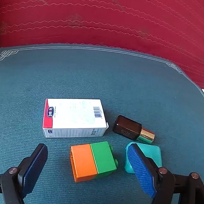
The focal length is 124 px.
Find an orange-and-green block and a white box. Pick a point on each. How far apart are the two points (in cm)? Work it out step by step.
Orange-and-green block: at (93, 161), depth ≈ 10.5 cm
White box: at (74, 118), depth ≈ 14.2 cm
Offset in the image plane ≈ 4.3 cm
Depth offset = 14.2 − 10.5 = 3.7 cm
Straight-line distance = √(offset in the image plane² + depth offset²) = √(4.3² + 3.7²) = 5.7 cm
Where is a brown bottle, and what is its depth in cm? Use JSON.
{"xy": [133, 129], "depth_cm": 15.0}
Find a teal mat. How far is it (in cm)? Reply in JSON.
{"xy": [8, 102], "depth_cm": 17.6}
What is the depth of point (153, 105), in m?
0.216
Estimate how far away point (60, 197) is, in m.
0.102
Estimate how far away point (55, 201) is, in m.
0.098
